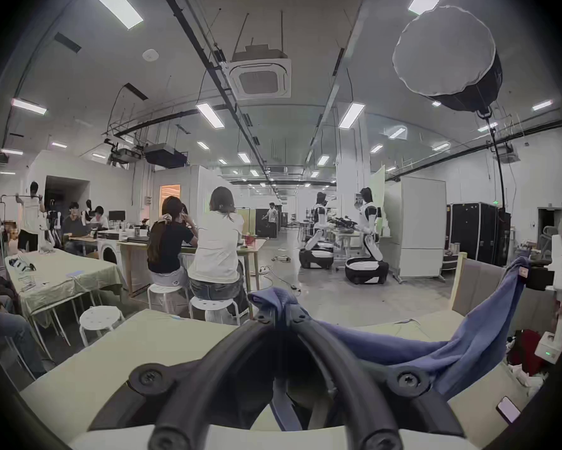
Is the camera more than 7 m away from point [202, 81]?
(A) No
(B) Yes
Answer:
A
depth check: point [199, 148] vs point [189, 228], which is farther
(A) point [189, 228]
(B) point [199, 148]
Answer:
B
Distance of point [274, 149] from the lens?
(A) 8.0 m
(B) 5.0 m
Answer:
A
checking depth order, point [391, 228] or point [257, 166] nearer the camera?
(A) point [391, 228]
(B) point [257, 166]
Answer:
A
